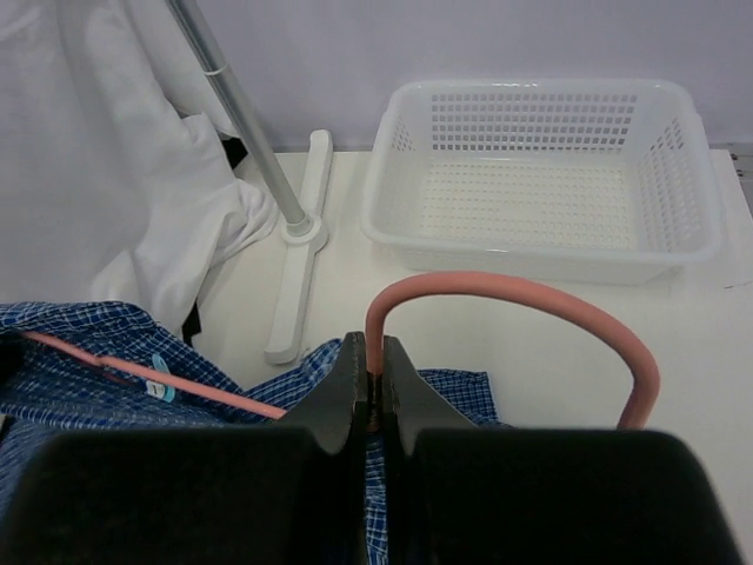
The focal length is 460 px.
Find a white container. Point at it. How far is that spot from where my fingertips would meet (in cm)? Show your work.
Where the fingertips would meet: pixel (375, 347), depth ≈ 14.9 cm
White container: pixel (537, 179), depth ≈ 61.3 cm
Forward = object depth - fingertip depth = 61.3 - 14.9 = 46.4 cm
Right of the fingertips ≈ 21.0 cm
Down from the fingertips ≈ -16.4 cm
Total distance = √(forward² + right² + down²) = √(46.4² + 21.0² + (-16.4)²) = 53.5 cm
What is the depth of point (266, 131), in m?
0.721
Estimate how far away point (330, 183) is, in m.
0.670
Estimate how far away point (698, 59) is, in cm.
53.6
